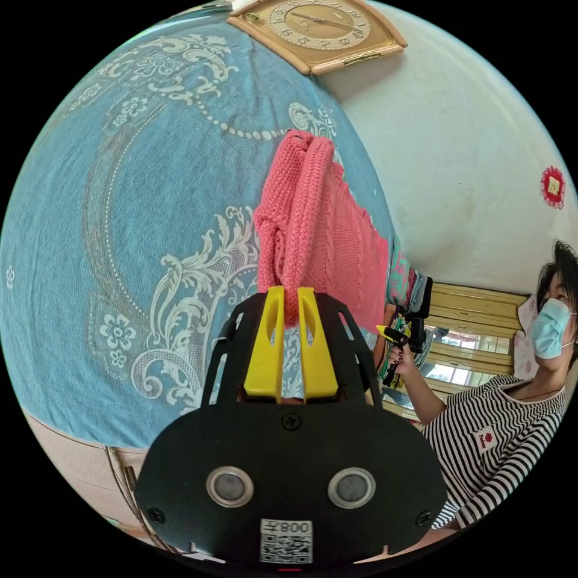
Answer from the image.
point-to-point distance the surface at (173, 212)–the surface at (264, 150) (centimetres) = 16.9
depth excess of the surface at (389, 296) over the surface at (344, 365) (centimetres) = 81.3
depth at the surface at (264, 150) (centimetres) = 20.1
the surface at (176, 250) distance from viewpoint (centimetres) = 14.8
line length the surface at (201, 330) to the surface at (176, 250) (centimetres) = 9.5
